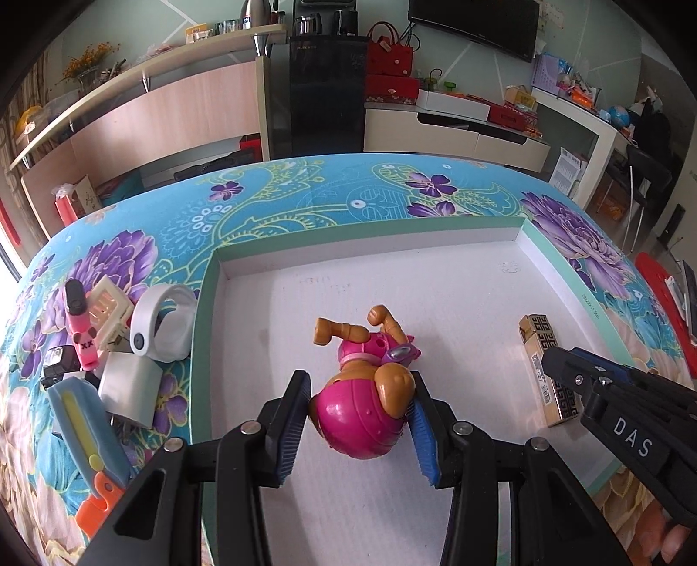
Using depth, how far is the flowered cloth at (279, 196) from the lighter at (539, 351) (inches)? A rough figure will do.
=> 11
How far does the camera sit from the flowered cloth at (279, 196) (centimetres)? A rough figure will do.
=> 26
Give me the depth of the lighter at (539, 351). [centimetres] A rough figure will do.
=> 15
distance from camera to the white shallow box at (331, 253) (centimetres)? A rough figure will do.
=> 20
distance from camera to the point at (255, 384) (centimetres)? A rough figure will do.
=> 14
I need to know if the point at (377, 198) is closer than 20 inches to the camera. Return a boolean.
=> True
